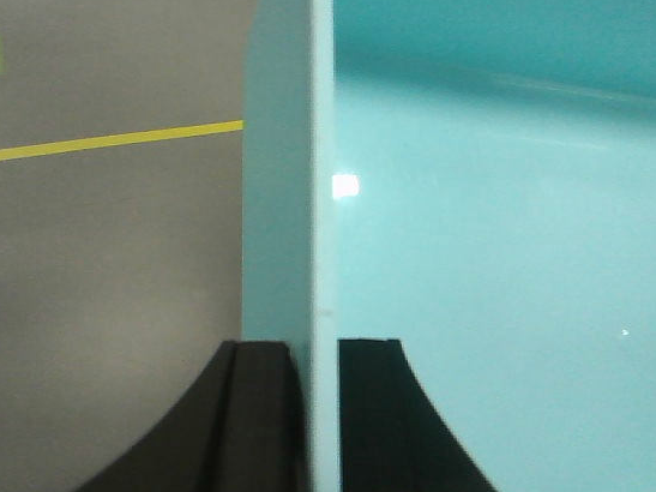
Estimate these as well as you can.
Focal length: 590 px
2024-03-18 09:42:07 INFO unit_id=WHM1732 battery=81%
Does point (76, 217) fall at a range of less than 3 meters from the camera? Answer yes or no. Yes.
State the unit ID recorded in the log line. WHM1732
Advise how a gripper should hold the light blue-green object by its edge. Place one finger on each side of the thin rim and close gently until the grip is firm.
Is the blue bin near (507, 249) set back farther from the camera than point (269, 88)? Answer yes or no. Yes.
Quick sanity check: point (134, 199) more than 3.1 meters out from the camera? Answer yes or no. No.
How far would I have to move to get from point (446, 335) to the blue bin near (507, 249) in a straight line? Around 0.04 meters.
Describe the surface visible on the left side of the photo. A plain grey-brown surface with a yellow line
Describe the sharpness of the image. The image is rather soft and slightly blurry.
